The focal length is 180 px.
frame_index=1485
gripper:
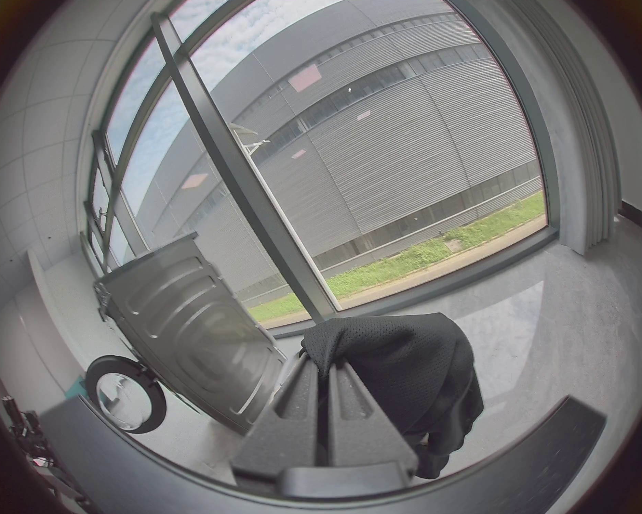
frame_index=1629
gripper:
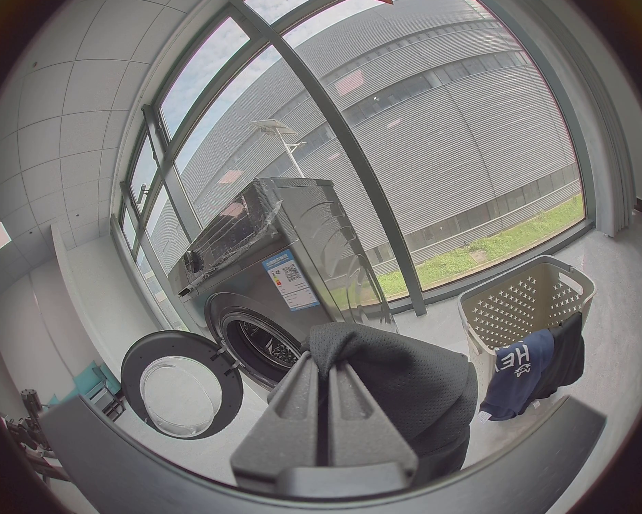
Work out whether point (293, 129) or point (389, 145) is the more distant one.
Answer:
point (293, 129)
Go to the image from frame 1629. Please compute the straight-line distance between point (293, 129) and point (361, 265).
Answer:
approximately 90.4cm
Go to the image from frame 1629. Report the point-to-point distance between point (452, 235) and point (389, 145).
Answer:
approximately 58.0cm
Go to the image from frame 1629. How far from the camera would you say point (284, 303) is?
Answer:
approximately 32.5cm
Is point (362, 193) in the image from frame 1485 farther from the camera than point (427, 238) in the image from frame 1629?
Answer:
no
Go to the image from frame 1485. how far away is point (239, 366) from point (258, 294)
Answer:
approximately 64.1cm
